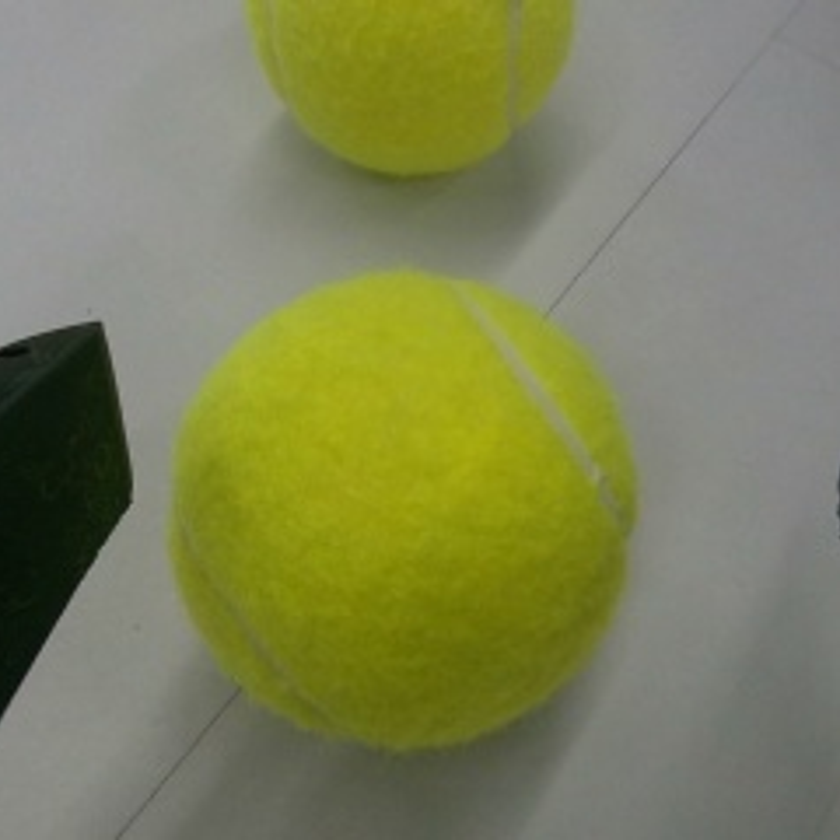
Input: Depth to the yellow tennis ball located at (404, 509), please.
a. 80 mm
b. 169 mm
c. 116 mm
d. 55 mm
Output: a.
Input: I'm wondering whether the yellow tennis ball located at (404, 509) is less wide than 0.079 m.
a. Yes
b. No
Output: a.
